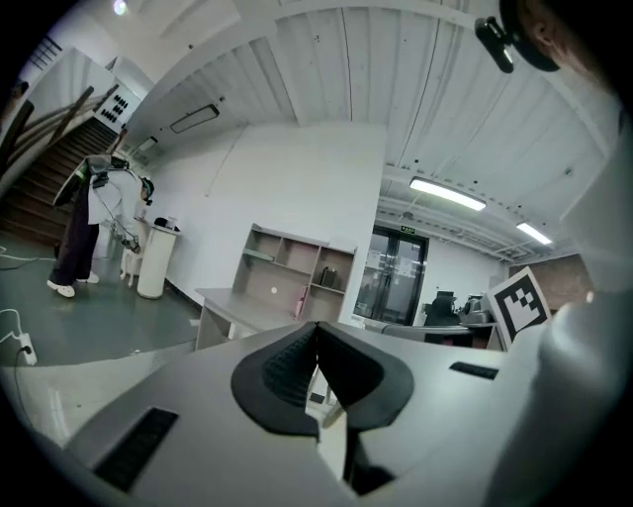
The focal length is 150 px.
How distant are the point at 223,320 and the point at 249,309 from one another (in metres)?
0.411

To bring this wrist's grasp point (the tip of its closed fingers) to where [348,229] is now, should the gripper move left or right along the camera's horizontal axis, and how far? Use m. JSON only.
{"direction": "right", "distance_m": 0.260}

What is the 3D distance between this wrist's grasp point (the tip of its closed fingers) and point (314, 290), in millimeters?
1051

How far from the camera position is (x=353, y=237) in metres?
1.157

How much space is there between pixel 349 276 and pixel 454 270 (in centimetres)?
409.4

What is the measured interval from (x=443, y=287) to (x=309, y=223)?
13.165ft

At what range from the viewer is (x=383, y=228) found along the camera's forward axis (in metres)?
3.753

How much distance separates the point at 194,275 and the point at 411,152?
3.102 metres

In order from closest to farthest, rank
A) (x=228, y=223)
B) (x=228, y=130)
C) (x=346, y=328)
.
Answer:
(x=346, y=328) < (x=228, y=223) < (x=228, y=130)

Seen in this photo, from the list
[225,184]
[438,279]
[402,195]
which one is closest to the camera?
[225,184]

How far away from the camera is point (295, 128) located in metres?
1.545

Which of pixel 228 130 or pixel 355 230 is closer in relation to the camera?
pixel 355 230

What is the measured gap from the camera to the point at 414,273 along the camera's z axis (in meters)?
3.421

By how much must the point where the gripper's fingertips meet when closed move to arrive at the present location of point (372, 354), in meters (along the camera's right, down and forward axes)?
(0.019, -0.004, -0.049)

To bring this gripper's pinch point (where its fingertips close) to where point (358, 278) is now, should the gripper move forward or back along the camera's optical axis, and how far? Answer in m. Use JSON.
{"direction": "forward", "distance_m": 0.976}

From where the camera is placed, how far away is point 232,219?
141.6 centimetres

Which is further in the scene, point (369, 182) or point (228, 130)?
point (228, 130)

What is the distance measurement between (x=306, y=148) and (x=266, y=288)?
58.65 inches

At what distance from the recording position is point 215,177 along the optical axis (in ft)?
5.335

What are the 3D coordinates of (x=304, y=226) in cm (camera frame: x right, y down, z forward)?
(-9.4, -20.9, 125.1)

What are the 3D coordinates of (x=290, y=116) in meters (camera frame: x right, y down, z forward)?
(-0.331, -1.790, 1.575)

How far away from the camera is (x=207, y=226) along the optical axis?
4.841 ft

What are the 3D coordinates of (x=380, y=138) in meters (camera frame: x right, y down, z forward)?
(0.700, -1.214, 1.308)

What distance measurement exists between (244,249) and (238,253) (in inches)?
10.10

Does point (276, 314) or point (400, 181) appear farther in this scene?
point (400, 181)

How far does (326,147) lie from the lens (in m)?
1.391

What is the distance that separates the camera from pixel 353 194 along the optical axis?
122.8 cm
